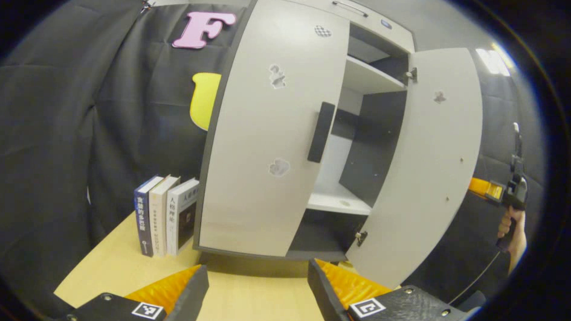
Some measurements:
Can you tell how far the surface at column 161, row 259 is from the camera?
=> about 0.432 meters
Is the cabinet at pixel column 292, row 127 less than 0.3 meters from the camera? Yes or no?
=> no
